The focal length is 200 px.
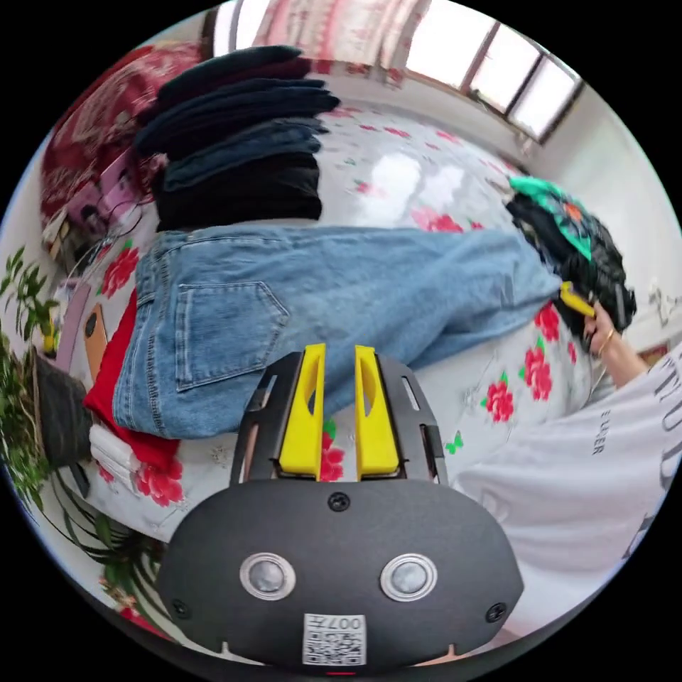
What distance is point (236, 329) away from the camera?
0.738ft

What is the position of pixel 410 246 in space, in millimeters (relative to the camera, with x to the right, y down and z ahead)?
(122, -179, 324)

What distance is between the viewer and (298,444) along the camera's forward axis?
67mm

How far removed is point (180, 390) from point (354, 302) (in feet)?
0.806

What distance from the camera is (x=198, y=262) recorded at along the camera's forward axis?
212 millimetres

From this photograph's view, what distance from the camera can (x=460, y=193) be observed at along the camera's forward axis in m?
0.445

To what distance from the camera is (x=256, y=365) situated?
22.0cm

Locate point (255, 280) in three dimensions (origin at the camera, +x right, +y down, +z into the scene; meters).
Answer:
(-0.120, -0.090, 0.251)

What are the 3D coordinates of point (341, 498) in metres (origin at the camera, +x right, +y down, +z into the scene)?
(0.000, 0.044, 0.048)

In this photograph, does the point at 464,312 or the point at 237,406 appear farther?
the point at 464,312

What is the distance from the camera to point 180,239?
202 millimetres

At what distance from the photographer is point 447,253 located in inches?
12.83

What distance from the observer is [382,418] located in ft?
0.255

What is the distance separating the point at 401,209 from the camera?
14.25 inches

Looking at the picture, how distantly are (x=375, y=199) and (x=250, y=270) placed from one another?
30.9 cm

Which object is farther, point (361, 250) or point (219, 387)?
point (361, 250)

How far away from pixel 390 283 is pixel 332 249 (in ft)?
0.355

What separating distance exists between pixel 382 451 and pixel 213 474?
9.13 inches

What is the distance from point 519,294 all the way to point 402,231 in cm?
29.8

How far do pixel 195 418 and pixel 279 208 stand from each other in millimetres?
368
